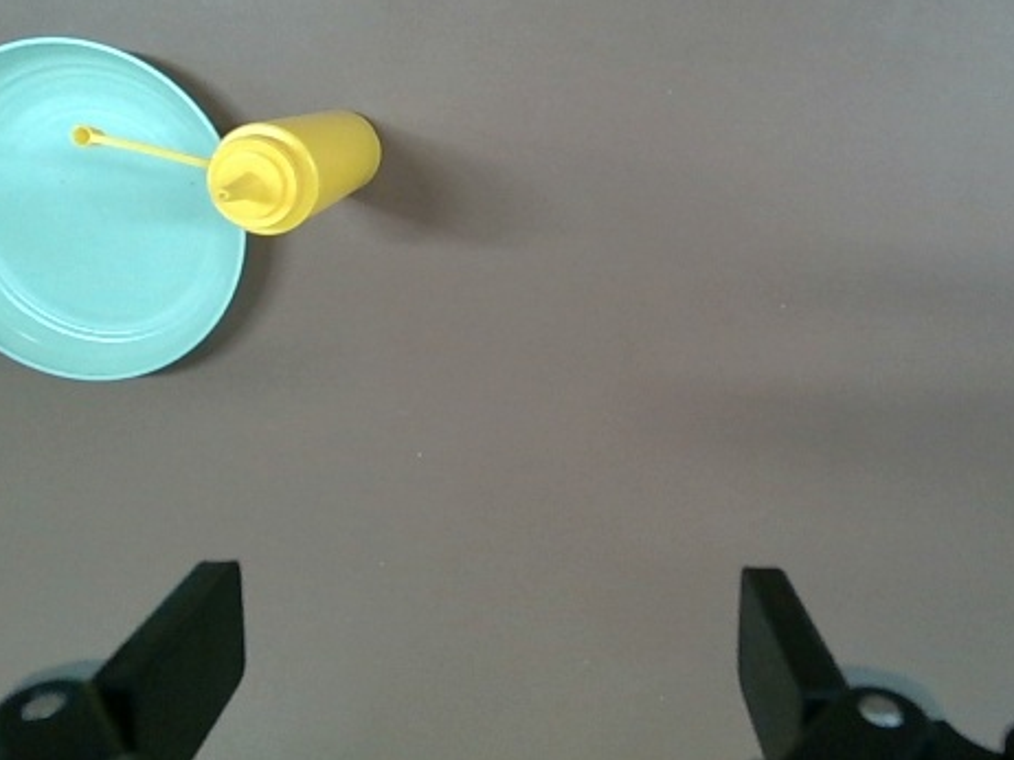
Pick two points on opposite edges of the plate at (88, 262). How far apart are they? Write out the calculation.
Physical size: about 19.8 cm
Edge pixels: (26, 41), (114, 379)
Size in the image = sqrt((114 - 26)^2 + (379 - 41)^2) = 349 px
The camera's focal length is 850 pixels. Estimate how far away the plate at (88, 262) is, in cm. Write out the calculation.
Distance from the camera = focal length * physical size / size in the image = 850 * 19.8 / 349 = 48.2 cm
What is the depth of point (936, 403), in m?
0.521
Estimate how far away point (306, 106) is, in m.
0.490
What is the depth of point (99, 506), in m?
0.550
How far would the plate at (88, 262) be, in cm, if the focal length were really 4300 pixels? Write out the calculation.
Distance from the camera = focal length * physical size / size in the image = 4300 * 19.8 / 349 = 244.0 cm
